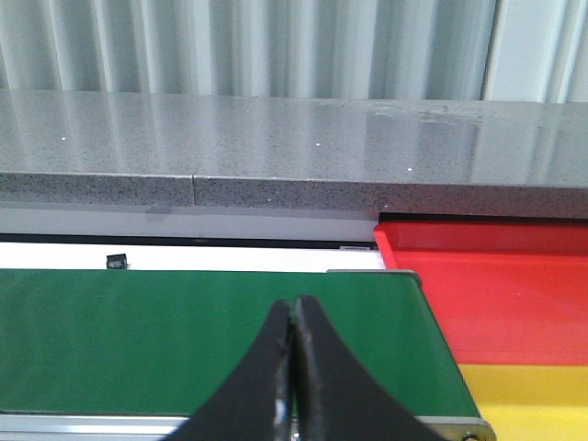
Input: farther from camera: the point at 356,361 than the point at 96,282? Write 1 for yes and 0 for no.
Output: 0
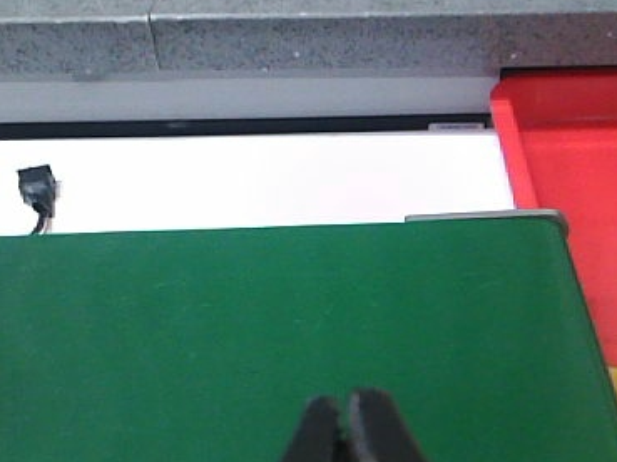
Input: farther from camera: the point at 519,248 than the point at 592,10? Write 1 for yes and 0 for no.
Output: 0
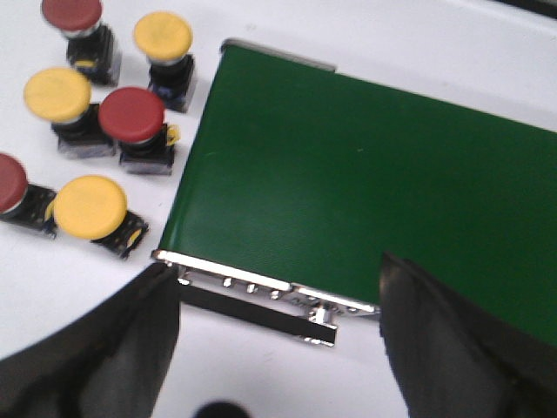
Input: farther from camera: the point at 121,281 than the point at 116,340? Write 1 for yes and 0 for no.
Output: 1
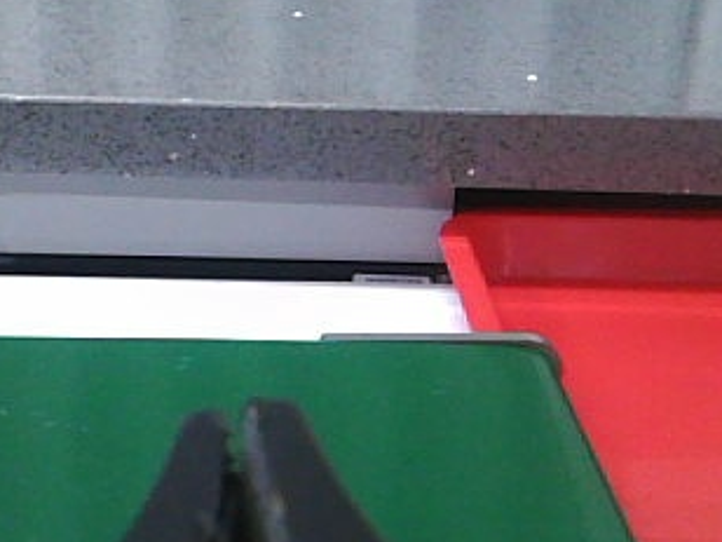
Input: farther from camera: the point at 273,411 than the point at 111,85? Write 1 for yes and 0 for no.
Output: 0
